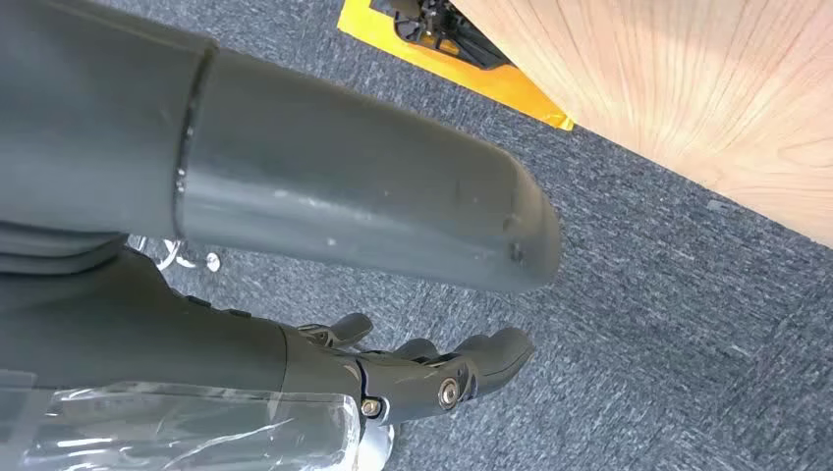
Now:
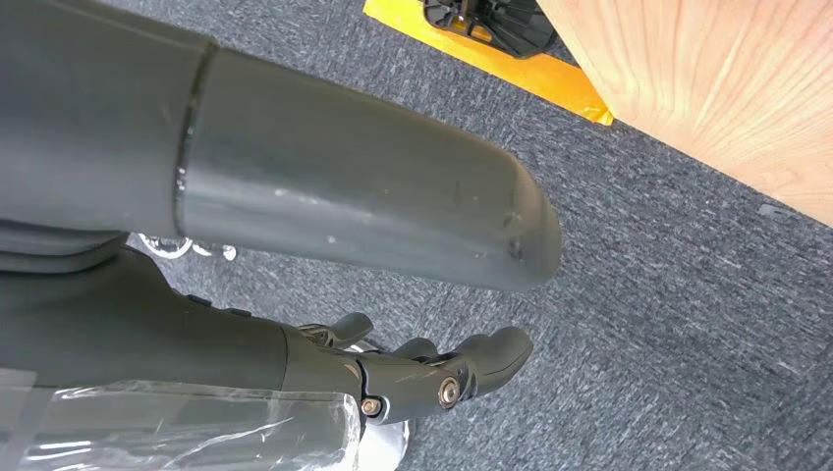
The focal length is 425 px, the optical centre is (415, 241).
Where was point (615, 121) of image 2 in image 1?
[575, 126]
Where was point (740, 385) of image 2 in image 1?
[698, 369]
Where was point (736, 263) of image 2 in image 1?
[690, 255]
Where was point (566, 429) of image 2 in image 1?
[543, 420]
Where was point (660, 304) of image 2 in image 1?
[624, 297]
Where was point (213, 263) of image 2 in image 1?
[197, 275]
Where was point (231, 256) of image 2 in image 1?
[215, 267]
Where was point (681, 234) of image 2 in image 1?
[639, 230]
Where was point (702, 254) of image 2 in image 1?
[660, 248]
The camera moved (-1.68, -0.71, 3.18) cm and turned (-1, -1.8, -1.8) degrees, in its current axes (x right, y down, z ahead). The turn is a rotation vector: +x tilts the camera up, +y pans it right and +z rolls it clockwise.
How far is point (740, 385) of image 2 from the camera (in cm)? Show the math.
Same point in image 1: (698, 369)
Lens distortion: small
With the camera's turn undone = (698, 369) rotated by (1, 1.8, 1.8) degrees = (712, 373)
Shift in x = 712 - 740 = -28 px
Pixels from centre = 712 - 415 = 297 px
Depth = (focal length * move right - pixels from centre * move ahead) / shift = (425 * (-1.68) - 297 * 3.18) / (-28) = (-714 - 944.46) / (-28) = -1658.46 / (-28) = 59.2 cm
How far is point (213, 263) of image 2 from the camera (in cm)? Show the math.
Same point in image 1: (197, 275)
Lens distortion: small
With the camera's turn undone = (197, 275) rotated by (1, 1.8, 1.8) degrees = (213, 261)
Shift in y = 261 - 263 = -2 px, too small to triangulate
Depth by eye ≈ 107.0 cm
